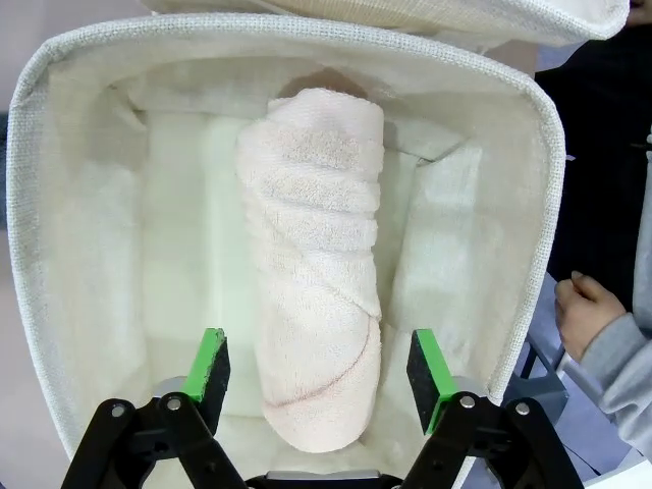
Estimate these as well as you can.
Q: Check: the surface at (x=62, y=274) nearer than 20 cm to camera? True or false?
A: True.
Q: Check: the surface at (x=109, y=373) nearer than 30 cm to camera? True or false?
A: True.
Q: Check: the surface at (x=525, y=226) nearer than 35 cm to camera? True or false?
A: True.
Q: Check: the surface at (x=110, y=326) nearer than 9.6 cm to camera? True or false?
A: False.
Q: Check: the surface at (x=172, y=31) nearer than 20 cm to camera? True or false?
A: True.
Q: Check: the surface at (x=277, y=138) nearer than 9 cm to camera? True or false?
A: False.
